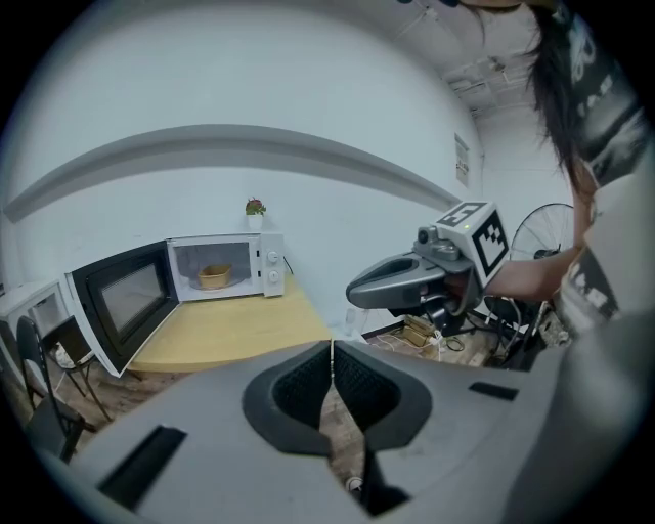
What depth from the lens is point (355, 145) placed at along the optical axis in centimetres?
75.4

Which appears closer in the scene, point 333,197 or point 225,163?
point 225,163

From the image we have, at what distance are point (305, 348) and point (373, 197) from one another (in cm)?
114.5

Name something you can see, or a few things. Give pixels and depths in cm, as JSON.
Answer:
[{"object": "small potted plant", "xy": [255, 207], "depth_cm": 67.8}, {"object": "container", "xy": [213, 276], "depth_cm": 50.5}]

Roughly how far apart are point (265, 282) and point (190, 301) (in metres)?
0.322

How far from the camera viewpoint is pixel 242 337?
0.370 m

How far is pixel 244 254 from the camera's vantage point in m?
0.752

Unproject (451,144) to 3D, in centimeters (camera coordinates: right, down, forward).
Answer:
(130.0, -123.2, 112.8)

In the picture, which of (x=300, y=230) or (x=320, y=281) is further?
(x=320, y=281)

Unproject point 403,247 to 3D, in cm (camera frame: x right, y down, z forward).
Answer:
(67.1, -12.8, 129.0)

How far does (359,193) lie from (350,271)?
0.555 meters

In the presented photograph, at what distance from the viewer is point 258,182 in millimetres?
743

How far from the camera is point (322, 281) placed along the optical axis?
103.8 centimetres

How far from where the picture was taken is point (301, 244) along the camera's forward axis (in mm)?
922

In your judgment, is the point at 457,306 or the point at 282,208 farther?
the point at 282,208

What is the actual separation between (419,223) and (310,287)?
1.150m

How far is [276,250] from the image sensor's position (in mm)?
546

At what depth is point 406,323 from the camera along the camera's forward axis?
1.461 meters
